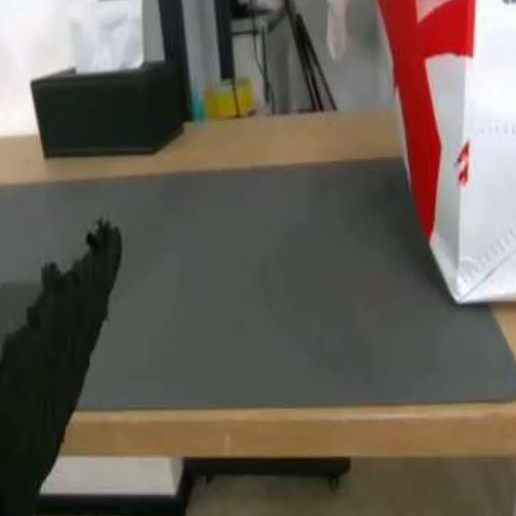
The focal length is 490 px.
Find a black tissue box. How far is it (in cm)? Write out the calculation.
Location: (133, 111)
Edge pixels: (36, 118), (186, 103)
Span in the image = sqrt((186 - 36)**2 + (118 - 103)**2) = 151 px
Physical span ~ 23.8 cm
Distance from the camera = focal length * physical span / span in the image = 490 * 23.8 / 151 = 77.2 cm
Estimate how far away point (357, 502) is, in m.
1.253
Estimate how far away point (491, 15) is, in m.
0.311
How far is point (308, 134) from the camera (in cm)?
77.3
